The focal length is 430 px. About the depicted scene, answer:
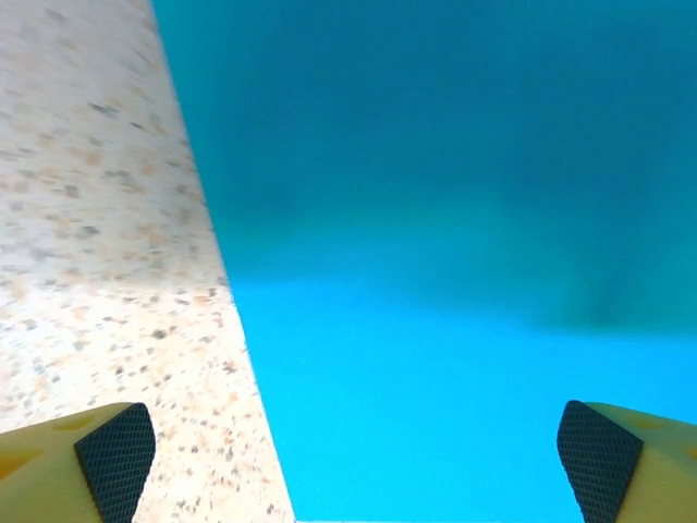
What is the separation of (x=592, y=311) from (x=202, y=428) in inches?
5.00

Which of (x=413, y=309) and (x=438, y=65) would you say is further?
(x=413, y=309)

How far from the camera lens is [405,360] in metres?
0.124

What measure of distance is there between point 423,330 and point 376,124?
0.057 metres

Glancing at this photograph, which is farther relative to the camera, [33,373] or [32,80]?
[33,373]

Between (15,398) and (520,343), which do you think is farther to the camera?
(15,398)

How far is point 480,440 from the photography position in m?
0.131

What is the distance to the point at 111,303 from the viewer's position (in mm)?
131

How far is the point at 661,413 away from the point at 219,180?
0.138 metres

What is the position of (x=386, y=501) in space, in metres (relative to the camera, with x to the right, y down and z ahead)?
(0.012, 0.081, 0.146)

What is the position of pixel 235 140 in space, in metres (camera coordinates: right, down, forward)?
(-0.029, -0.032, 0.107)

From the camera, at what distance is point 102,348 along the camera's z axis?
138mm

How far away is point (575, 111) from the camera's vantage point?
94mm

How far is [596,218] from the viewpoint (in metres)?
0.102

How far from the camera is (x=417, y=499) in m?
0.144

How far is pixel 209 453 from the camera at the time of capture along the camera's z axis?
0.489 feet

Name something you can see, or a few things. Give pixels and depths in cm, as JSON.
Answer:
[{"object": "teal paper", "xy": [457, 272], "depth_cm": 11.2}]

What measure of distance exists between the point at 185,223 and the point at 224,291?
0.072ft
